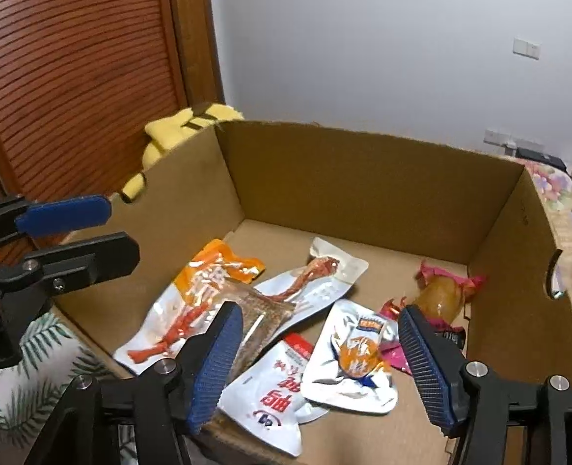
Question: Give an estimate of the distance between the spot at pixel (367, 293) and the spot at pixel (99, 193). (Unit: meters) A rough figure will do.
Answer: 0.85 m

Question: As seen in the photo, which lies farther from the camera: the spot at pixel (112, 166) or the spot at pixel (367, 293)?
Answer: the spot at pixel (112, 166)

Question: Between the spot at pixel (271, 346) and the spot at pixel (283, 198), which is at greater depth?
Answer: the spot at pixel (283, 198)

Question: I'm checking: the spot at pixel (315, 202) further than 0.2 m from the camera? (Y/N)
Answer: Y

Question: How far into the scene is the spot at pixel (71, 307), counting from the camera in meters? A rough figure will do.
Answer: 0.18 m

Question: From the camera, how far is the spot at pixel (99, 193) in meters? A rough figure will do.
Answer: 0.79 m

